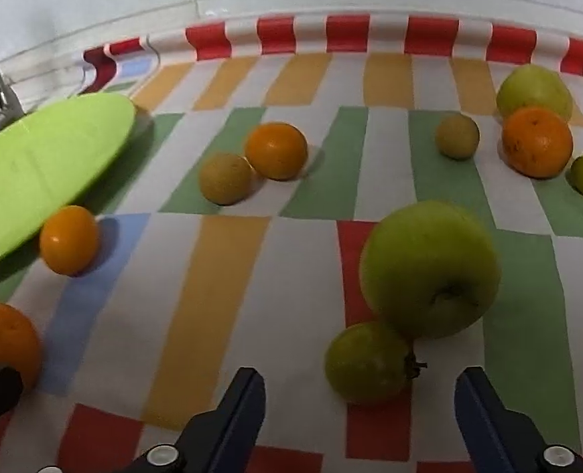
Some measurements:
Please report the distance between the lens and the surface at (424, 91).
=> 28.3 centimeters
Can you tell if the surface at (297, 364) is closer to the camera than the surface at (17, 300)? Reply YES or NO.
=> YES
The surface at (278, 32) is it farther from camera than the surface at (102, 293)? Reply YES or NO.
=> YES
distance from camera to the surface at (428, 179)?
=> 21.1 centimeters
